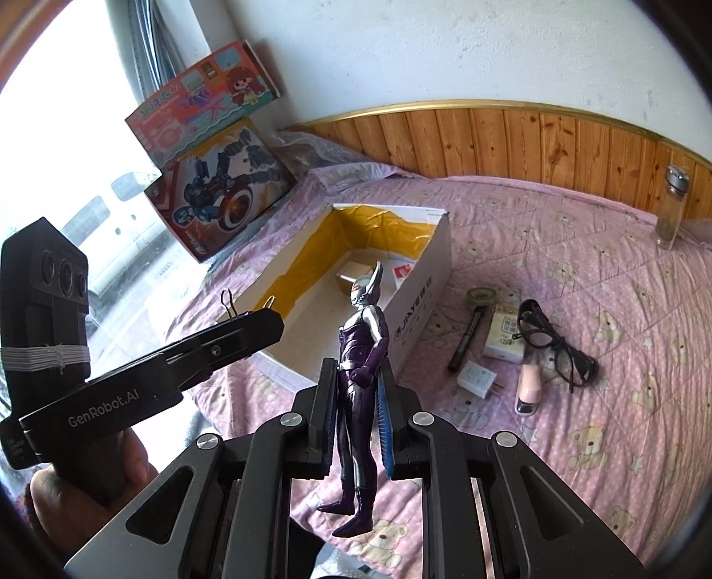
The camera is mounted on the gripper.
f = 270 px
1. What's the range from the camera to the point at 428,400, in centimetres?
31.4 centimetres.
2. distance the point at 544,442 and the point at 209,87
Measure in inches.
46.5 inches.
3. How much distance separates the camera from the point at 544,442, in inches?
8.7 inches.
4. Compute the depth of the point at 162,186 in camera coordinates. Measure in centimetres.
66.2 centimetres.
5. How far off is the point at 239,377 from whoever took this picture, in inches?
16.5 inches.
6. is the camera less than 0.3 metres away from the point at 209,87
No.
